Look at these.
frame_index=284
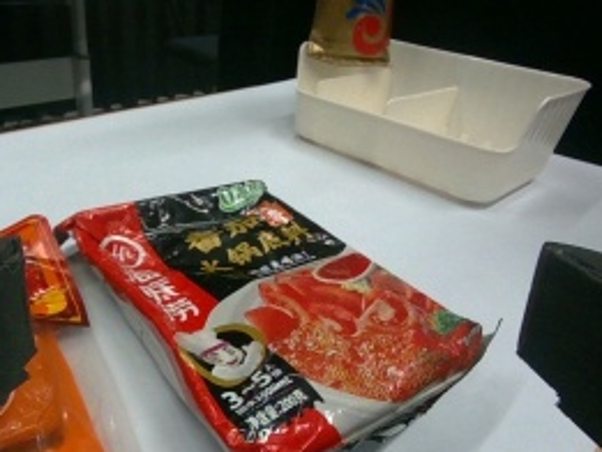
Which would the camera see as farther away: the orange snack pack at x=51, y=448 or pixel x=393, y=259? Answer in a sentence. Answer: Pixel x=393, y=259 is further away.
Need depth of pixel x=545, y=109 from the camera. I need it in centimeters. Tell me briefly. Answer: Approximately 40.9 centimetres.
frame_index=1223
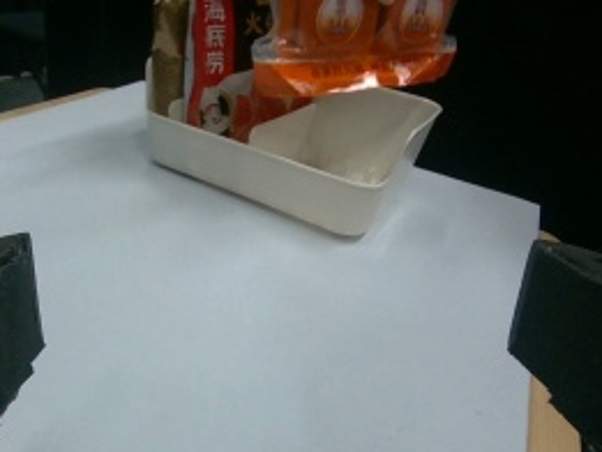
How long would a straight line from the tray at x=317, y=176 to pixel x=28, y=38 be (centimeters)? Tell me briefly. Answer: Somewhere around 154.5 centimetres.
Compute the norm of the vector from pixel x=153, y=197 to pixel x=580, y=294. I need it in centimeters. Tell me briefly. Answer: Approximately 36.5 centimetres.
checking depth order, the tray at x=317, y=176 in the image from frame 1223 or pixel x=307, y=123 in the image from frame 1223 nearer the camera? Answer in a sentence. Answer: The tray at x=317, y=176 in the image from frame 1223 is closer.
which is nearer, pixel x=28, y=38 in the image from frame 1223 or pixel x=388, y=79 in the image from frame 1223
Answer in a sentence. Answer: Pixel x=388, y=79 in the image from frame 1223 is the nearer one.
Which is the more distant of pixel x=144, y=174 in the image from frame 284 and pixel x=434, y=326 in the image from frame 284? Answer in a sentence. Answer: Pixel x=144, y=174 in the image from frame 284 lies farther out.
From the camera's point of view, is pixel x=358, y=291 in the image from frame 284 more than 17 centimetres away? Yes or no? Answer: yes
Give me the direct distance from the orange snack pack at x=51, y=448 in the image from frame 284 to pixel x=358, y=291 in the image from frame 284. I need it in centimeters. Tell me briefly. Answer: Somewhere around 15.0 centimetres.
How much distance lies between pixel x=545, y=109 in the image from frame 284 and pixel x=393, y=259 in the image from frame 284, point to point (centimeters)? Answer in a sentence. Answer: They're about 17.5 centimetres apart.
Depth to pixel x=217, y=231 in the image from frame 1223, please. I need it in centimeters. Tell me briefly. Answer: 37.8 centimetres or so.
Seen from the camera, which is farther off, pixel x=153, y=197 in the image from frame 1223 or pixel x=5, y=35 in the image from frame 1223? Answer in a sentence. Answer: Pixel x=5, y=35 in the image from frame 1223 is more distant.
